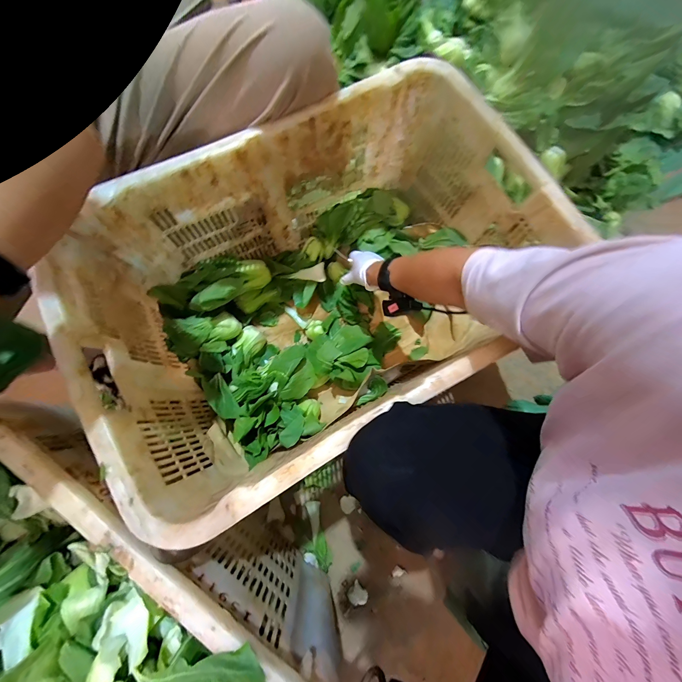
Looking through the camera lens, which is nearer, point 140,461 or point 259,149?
point 140,461

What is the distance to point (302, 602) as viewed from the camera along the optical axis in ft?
1.47

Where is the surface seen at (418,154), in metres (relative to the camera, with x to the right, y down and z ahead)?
(0.161, -0.386, 0.602)

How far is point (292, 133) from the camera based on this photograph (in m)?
0.43

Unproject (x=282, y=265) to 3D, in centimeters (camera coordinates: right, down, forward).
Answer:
(-13.6, -17.5, 67.5)

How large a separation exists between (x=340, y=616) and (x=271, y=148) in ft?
2.84

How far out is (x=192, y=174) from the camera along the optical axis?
0.41 metres

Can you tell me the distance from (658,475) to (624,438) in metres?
0.02

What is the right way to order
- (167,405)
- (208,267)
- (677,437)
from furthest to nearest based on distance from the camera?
(208,267), (167,405), (677,437)

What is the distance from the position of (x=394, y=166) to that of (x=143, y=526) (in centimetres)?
70.9

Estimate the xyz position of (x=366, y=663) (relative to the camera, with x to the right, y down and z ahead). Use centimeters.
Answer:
(4.9, 62.9, 56.6)

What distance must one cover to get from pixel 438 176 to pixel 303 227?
300 mm

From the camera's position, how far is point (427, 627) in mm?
590

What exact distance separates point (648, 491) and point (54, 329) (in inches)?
21.33

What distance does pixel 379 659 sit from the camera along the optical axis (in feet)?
1.86

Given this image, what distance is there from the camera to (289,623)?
382 millimetres

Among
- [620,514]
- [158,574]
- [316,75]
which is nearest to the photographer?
[620,514]

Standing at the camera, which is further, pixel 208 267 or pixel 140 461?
pixel 208 267

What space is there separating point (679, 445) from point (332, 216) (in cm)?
63.5

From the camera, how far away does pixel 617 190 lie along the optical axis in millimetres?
737

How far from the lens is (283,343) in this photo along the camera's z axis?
694 millimetres

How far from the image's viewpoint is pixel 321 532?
2.036 ft

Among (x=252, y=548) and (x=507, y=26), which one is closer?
(x=252, y=548)
